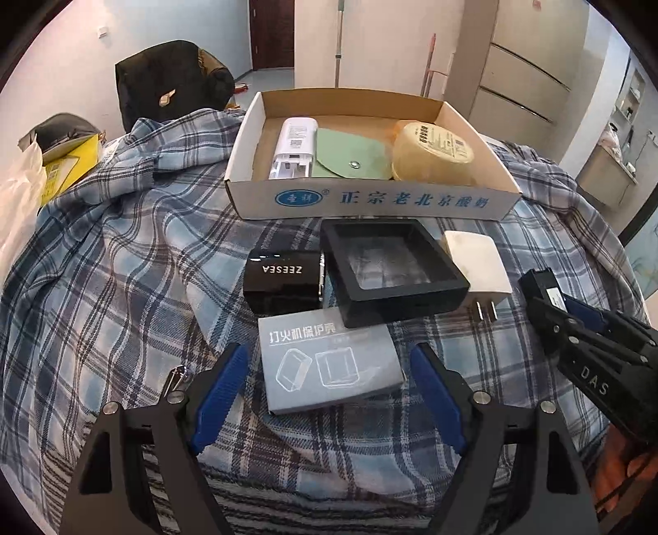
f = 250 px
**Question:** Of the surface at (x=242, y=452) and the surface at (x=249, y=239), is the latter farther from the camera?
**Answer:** Yes.

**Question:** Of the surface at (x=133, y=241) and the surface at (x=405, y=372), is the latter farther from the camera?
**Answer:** No.

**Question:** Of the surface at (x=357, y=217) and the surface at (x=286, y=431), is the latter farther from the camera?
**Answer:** No.

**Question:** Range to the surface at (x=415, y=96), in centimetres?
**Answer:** Approximately 24.4 cm.

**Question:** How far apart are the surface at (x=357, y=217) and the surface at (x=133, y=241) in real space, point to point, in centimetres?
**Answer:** Approximately 19.1 cm.

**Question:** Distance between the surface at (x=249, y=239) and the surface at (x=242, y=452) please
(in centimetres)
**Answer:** Approximately 13.6 cm.

